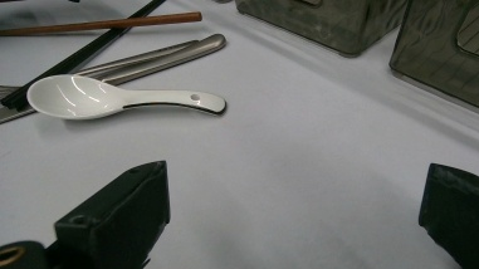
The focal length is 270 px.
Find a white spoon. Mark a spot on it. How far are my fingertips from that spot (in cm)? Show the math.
Where the fingertips would meet: pixel (287, 172), depth ≈ 11.2 cm
White spoon: pixel (66, 97), depth ≈ 19.1 cm
Ahead = object depth − fingertip depth = 19.1 − 11.2 = 7.9 cm
Right of the fingertips ≈ -15.0 cm
Down from the fingertips ≈ -4.7 cm
Total distance = √(ahead² + right² + down²) = √(7.9² + (-15.0)² + (-4.7)²) = 17.6 cm
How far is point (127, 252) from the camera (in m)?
0.06
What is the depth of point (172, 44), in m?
0.25
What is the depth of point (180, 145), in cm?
17.2
